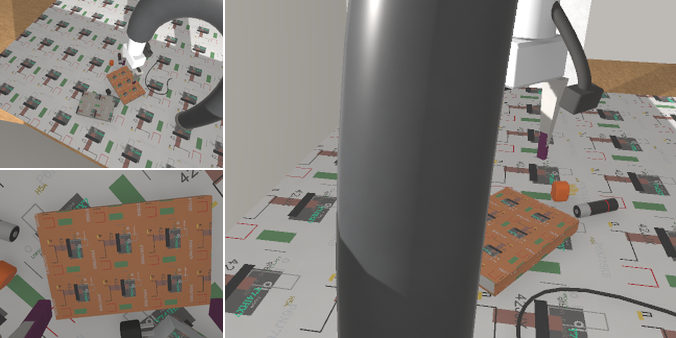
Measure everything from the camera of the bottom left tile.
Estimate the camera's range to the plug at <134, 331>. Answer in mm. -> approx. 235 millimetres
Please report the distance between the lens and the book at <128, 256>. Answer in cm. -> approx. 20.4 centimetres
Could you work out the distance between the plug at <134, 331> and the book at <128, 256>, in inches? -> approx. 3.9 inches
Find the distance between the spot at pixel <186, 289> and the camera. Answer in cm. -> approx. 21.6 centimetres
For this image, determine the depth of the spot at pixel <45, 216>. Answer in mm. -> approx. 191 millimetres
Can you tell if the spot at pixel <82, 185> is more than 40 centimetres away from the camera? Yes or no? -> no
